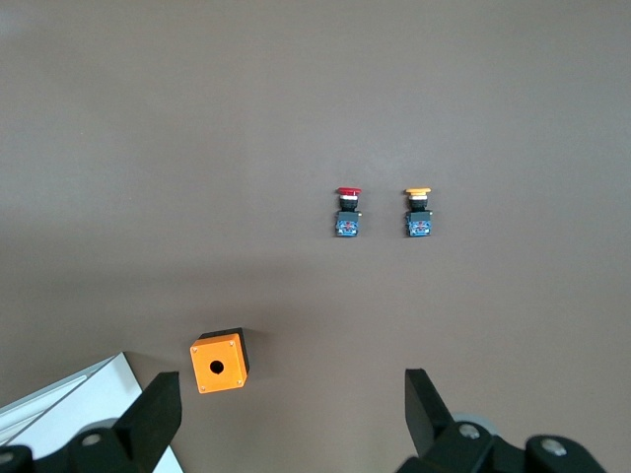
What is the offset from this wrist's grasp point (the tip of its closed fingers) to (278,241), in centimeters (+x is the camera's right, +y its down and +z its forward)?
(-5.4, -5.3, 47.1)

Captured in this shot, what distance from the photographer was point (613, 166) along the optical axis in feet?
2.041

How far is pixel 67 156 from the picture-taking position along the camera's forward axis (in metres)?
0.621

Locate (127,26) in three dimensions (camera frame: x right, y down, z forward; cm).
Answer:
(-30.3, -33.8, 60.1)

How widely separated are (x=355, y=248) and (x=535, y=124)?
35.6cm

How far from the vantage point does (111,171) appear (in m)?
0.624

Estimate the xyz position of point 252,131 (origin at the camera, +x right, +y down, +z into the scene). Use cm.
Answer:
(-10.5, -17.3, 61.7)

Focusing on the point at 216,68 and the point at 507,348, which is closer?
the point at 216,68

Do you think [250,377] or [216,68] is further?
[250,377]

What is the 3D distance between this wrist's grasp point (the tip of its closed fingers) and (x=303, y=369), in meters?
0.519

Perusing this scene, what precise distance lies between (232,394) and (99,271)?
1.014 feet

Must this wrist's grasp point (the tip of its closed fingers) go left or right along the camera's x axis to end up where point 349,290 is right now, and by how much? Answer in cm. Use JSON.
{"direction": "right", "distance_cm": 6.4}

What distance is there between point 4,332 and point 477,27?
36.88 inches

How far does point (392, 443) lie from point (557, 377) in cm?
30.9

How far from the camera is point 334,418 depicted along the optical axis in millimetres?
664

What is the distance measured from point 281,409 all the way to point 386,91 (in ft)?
1.854

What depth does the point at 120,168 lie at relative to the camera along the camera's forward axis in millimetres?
623

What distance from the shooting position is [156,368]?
655 mm

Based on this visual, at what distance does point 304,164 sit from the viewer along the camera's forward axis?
0.622m

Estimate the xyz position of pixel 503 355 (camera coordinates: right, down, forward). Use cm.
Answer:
(31.9, 20.2, 65.3)

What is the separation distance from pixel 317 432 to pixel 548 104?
0.673m

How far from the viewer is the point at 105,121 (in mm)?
616

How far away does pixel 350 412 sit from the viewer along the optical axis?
0.663m

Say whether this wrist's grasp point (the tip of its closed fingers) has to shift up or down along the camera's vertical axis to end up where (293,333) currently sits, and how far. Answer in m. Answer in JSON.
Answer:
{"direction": "down", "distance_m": 0.103}
